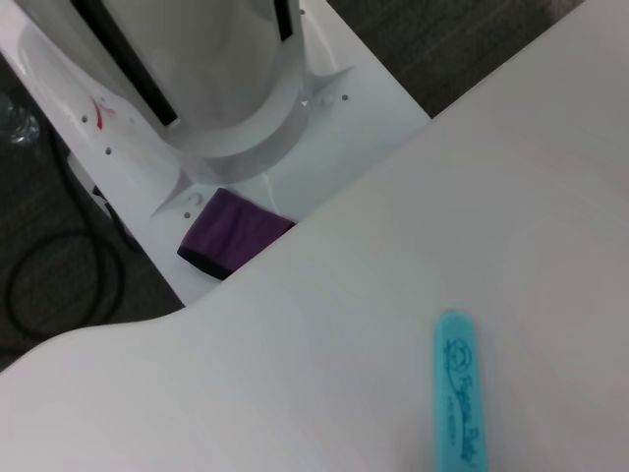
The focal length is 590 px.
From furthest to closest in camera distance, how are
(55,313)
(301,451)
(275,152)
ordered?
(55,313)
(275,152)
(301,451)

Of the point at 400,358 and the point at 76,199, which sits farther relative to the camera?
the point at 76,199

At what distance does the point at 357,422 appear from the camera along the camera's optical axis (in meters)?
0.21

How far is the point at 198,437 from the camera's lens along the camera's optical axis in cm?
21.6

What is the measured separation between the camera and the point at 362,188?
235 mm

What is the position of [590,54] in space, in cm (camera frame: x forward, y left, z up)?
(24.1, -10.8, 7.4)

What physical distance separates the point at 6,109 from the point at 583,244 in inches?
43.09

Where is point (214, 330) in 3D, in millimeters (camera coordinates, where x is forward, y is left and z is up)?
(224, 40, -35)

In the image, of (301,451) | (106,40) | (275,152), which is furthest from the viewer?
(275,152)

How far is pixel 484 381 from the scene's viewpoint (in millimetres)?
214

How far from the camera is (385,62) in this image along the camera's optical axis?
1106 mm

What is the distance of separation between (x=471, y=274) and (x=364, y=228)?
0.144 ft

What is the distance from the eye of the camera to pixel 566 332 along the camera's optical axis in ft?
0.71

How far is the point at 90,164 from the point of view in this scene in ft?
2.60

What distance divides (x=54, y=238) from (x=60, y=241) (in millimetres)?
13

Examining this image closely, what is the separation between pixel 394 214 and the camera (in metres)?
0.23

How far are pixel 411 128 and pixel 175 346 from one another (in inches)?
24.00

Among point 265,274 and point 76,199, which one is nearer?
point 265,274

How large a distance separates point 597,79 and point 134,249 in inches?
35.21

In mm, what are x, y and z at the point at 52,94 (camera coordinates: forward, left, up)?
(809, 361, 192)

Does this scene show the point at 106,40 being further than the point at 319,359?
Yes

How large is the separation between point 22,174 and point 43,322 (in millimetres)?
275

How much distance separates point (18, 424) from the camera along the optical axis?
0.22m
